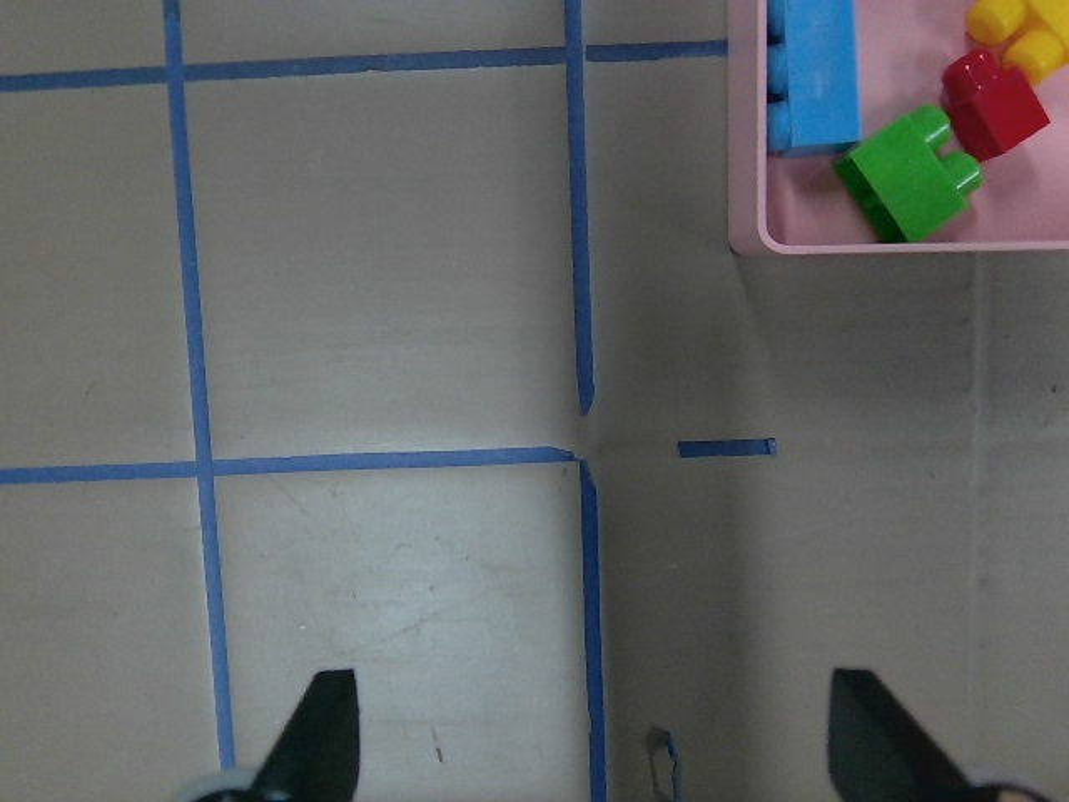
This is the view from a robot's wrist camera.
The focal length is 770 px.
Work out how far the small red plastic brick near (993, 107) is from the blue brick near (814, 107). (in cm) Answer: 9.8
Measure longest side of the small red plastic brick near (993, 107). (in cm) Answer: 5.7
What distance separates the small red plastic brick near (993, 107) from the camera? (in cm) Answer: 42.3
